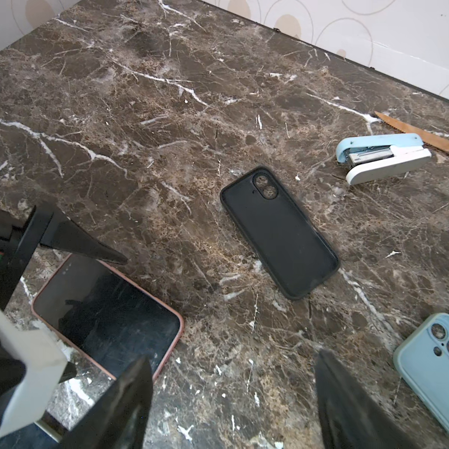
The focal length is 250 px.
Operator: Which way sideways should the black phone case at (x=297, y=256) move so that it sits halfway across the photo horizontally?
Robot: left
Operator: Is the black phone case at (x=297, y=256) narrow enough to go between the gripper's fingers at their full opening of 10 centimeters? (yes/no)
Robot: yes
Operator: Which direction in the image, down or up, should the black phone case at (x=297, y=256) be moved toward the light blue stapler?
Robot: up
